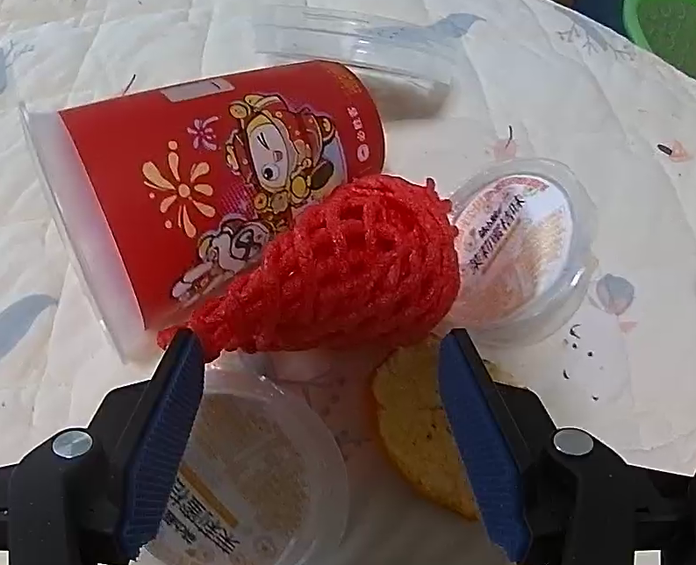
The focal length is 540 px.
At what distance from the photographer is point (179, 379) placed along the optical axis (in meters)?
0.103

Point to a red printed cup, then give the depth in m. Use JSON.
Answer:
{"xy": [213, 188], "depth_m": 0.148}

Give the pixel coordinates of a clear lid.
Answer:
(362, 56)

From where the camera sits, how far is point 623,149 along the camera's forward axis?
0.248 m

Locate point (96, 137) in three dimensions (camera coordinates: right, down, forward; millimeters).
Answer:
(-69, -38, 133)

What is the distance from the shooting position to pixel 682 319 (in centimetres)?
20.4

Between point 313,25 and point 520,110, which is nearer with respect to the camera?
point 520,110

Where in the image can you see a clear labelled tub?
[529, 258]

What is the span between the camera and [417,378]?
0.542 ft

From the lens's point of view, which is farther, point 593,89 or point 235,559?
point 593,89

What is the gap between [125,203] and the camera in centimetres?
13.2

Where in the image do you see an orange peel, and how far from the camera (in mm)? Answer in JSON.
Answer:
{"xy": [415, 433], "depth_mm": 158}

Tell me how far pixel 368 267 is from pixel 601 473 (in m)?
0.083

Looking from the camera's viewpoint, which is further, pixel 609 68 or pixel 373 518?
pixel 609 68

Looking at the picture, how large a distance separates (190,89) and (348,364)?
0.348ft

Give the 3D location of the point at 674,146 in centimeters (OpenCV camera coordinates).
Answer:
(18.1, -6.8, 25.2)

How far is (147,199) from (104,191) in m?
0.012

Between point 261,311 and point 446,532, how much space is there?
9.7cm

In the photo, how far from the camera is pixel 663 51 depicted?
0.477 m

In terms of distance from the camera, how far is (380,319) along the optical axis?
5.75 inches

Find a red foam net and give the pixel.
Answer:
(354, 275)

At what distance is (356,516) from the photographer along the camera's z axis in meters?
0.165
